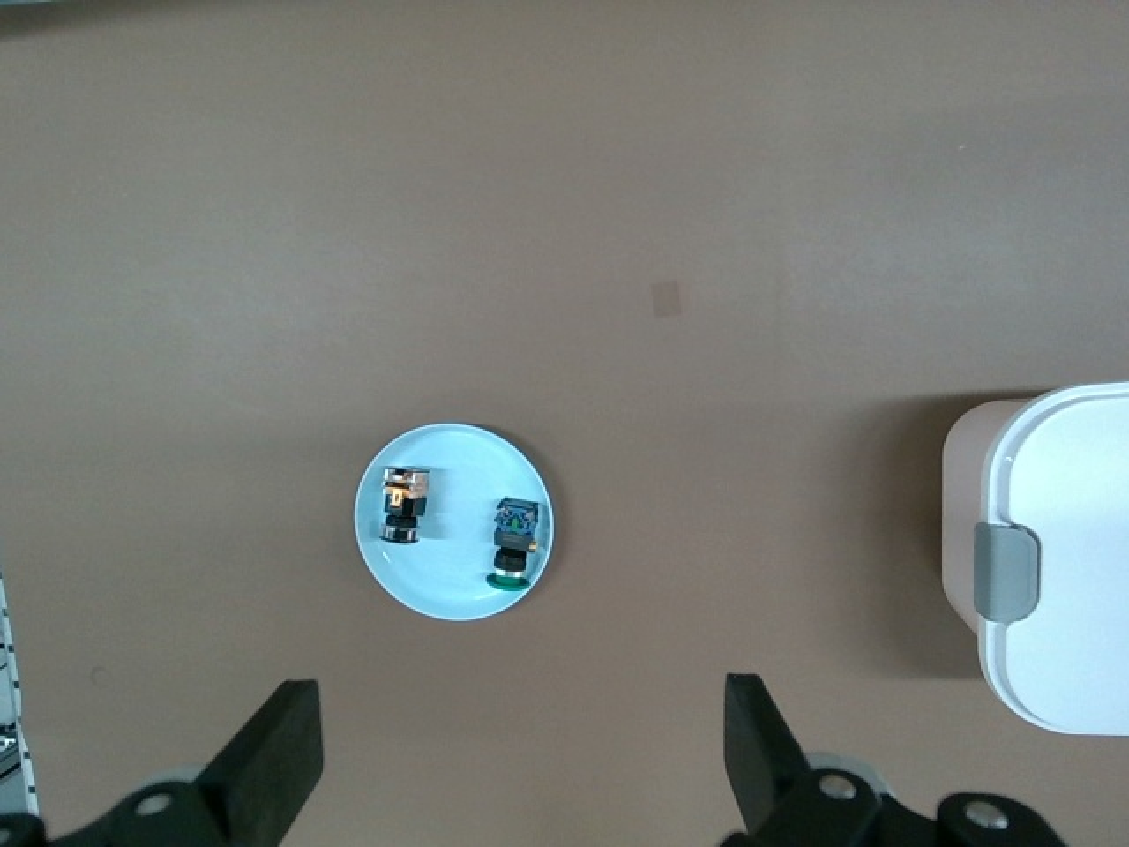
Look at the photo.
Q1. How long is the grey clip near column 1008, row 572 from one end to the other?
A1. ~67mm

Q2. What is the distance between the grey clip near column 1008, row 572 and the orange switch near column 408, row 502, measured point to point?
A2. ~458mm

